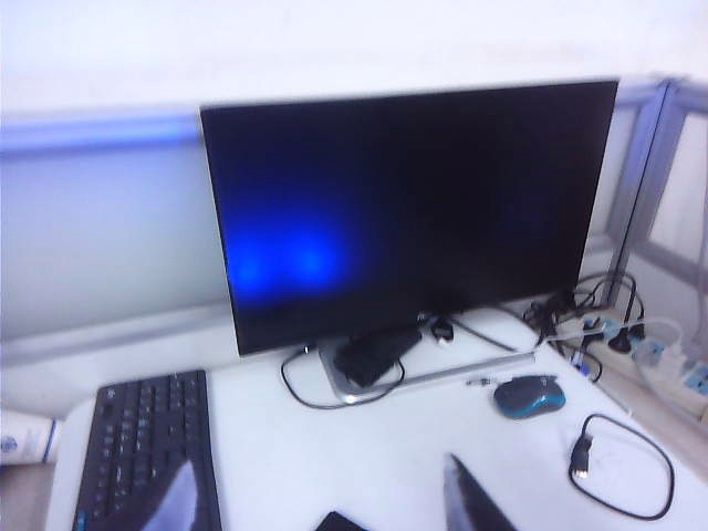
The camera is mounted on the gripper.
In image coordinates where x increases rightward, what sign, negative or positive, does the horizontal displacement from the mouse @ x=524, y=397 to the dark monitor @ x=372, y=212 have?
negative
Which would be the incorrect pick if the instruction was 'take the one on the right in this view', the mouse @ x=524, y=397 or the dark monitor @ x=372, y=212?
the dark monitor
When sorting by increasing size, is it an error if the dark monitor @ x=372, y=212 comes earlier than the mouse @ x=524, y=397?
yes
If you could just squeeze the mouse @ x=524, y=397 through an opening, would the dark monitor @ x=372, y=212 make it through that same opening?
no
